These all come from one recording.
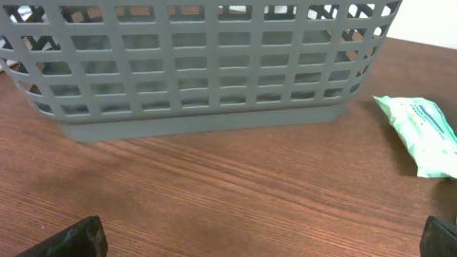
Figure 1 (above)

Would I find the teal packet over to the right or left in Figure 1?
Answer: right
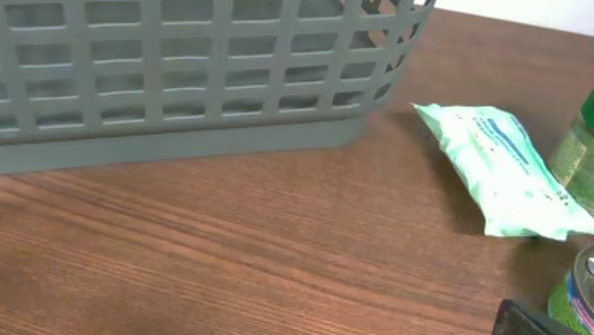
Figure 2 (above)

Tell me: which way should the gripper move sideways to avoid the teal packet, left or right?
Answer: left
